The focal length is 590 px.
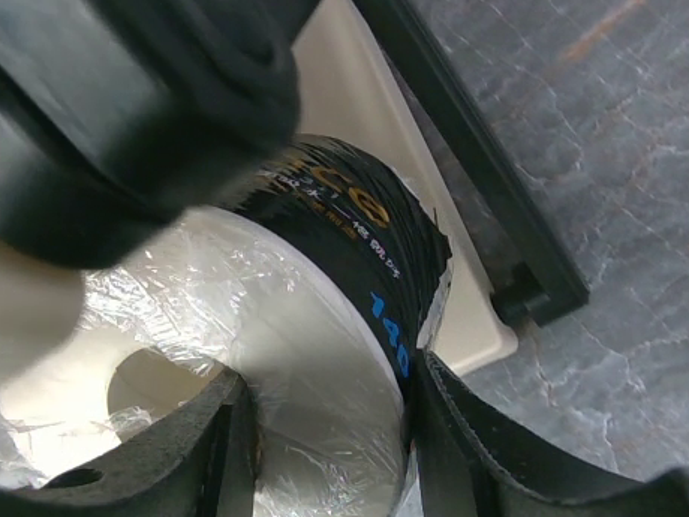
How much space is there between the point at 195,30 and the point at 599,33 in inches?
9.71

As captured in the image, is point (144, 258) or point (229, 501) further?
point (144, 258)

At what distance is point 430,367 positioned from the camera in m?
0.127

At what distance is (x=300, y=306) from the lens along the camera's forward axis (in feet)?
0.383

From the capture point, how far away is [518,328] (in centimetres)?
24.6

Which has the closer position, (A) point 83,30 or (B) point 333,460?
(A) point 83,30

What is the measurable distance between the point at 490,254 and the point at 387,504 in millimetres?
150

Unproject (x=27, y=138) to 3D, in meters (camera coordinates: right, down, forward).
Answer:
(-0.025, -0.010, 0.047)

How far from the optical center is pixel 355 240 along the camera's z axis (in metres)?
0.130

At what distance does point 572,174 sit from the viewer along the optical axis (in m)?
0.245

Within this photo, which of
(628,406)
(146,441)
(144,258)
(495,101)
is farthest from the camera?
(495,101)

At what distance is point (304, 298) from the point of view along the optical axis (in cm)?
11.6

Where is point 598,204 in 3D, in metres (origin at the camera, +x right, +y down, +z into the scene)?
(0.103, -0.022, 0.238)

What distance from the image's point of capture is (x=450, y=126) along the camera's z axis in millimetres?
193

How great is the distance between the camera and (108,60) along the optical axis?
4.2cm

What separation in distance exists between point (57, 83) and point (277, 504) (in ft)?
0.362

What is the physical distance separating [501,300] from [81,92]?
0.205 meters

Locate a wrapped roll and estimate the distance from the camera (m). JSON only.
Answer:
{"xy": [319, 355], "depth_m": 0.119}
